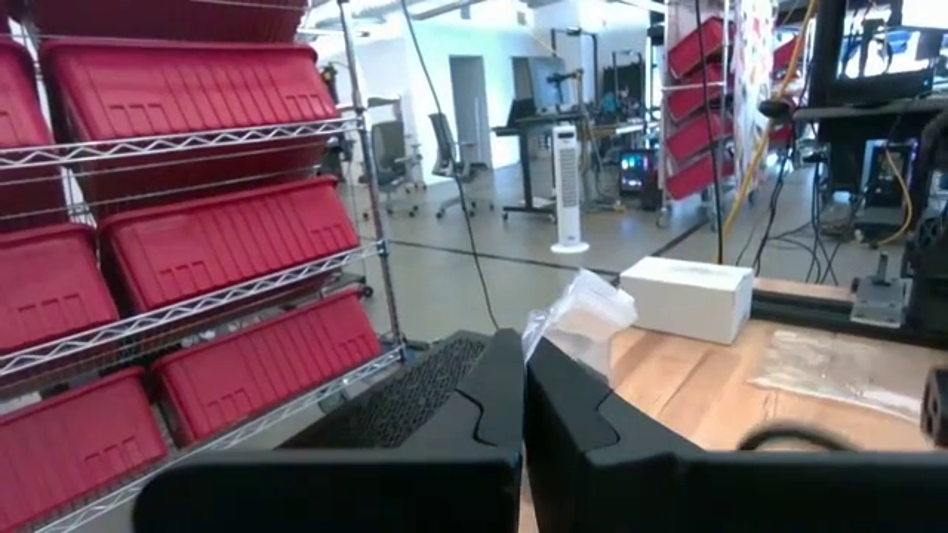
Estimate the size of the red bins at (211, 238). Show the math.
Physical span ≈ 51.4 cm
Endpoints: (117, 267), (338, 199)
Apparent span = sqrt((338 - 117)^2 + (267 - 199)^2) = 231 px
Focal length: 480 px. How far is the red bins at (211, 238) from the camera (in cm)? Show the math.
Depth = focal length * physical span / apparent span = 480 * 51.4 / 231 = 106.8 cm
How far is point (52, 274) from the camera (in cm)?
89.4
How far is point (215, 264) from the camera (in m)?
1.059
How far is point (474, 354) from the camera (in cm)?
99.5
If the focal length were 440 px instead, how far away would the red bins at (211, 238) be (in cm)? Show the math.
Depth = focal length * physical span / apparent span = 440 * 51.4 / 231 = 97.9 cm
